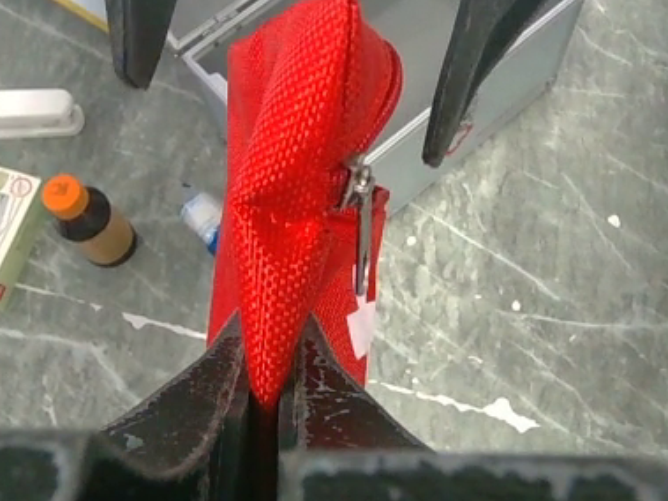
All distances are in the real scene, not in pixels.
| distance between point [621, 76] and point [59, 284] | 20 inches |
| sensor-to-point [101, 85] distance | 25 inches |
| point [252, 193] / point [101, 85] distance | 23 inches |
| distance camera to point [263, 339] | 4 inches |
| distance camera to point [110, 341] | 21 inches |
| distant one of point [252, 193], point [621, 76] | point [621, 76] |
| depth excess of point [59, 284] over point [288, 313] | 18 inches |
